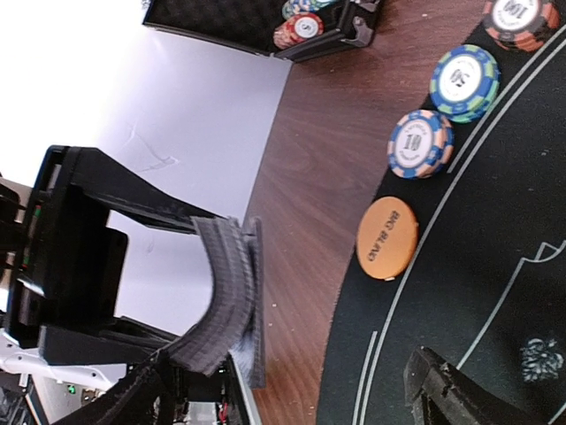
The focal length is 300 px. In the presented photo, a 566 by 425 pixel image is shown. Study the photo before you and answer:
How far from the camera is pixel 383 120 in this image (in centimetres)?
19.8

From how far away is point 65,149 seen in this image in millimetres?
114

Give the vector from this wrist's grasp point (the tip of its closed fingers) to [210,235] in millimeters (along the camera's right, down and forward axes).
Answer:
(-28, -46, 7)

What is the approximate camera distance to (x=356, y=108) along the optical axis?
0.765 ft

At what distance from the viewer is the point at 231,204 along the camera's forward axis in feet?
1.659

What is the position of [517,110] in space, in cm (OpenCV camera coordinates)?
(10.3, -4.5, 10.2)

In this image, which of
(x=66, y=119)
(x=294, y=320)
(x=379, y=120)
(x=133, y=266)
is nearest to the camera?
(x=379, y=120)

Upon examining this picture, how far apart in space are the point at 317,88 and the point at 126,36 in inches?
12.47

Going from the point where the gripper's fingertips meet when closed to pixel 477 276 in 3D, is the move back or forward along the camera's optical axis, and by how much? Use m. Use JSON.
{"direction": "forward", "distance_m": 0.020}

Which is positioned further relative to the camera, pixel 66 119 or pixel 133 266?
pixel 133 266

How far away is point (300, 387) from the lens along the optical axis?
22.5cm

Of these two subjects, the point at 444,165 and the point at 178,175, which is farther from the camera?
the point at 178,175

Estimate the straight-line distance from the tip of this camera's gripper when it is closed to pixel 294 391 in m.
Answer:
0.177

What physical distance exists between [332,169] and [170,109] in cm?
31.0

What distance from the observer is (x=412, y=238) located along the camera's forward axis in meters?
0.149

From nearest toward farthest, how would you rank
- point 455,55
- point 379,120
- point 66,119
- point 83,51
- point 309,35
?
point 455,55 → point 379,120 → point 309,35 → point 83,51 → point 66,119

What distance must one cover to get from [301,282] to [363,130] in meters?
0.141

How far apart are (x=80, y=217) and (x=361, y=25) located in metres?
0.248

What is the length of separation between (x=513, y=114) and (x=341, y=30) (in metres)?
0.164

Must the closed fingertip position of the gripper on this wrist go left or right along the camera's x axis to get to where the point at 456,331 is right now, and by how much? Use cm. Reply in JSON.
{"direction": "right", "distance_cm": 7.6}

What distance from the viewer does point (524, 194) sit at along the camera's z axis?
0.317 ft

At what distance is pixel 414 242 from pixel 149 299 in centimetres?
55.5

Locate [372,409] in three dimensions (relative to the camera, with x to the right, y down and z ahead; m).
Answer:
(0.050, 0.118, 0.145)

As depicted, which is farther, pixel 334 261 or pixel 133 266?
pixel 133 266

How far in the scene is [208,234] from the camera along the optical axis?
9.9cm

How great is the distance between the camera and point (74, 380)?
0.280 meters

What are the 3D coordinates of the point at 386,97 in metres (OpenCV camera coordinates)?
(0.071, -0.081, 0.199)
